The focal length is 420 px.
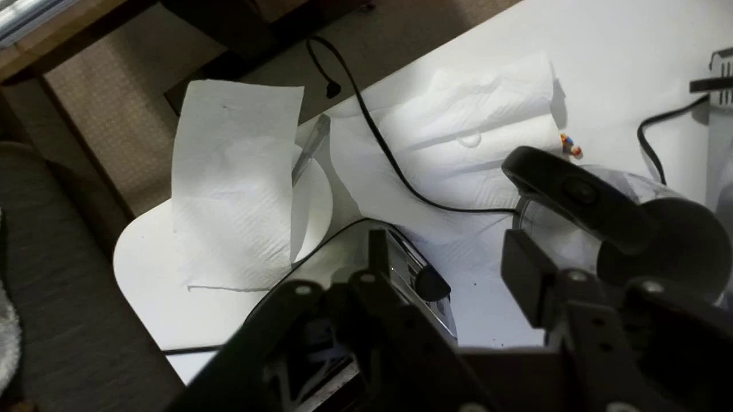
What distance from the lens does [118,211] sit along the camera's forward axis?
130.0 cm

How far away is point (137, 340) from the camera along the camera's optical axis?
1005 mm

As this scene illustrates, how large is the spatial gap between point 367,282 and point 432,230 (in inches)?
17.37

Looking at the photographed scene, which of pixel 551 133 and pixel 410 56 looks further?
pixel 410 56

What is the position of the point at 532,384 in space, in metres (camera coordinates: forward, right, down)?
(0.086, 0.033, 0.036)

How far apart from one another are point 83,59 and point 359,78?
2.864 feet

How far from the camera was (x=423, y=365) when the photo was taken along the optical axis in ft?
0.268

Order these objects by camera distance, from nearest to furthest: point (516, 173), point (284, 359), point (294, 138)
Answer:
point (284, 359), point (516, 173), point (294, 138)

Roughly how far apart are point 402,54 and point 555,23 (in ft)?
2.700

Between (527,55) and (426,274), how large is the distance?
1.046 ft

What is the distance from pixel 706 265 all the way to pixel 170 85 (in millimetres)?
1416

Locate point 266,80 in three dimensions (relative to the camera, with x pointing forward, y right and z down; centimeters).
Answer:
(132.8, -32.3, -40.7)

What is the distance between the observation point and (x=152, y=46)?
1314mm

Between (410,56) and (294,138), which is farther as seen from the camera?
(410,56)

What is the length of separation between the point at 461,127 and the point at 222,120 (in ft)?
0.993

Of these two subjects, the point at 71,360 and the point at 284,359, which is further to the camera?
the point at 71,360

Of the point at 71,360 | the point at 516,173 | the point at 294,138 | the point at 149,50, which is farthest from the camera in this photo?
the point at 149,50

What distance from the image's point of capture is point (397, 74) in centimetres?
53.8

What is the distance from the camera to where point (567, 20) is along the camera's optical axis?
21.54 inches

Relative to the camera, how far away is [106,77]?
1.333 m

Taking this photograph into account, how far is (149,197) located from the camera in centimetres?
139.1

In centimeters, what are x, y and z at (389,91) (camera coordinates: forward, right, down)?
(53.6, 2.7, -15.0)

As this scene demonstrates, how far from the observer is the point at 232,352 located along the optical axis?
9.4 centimetres
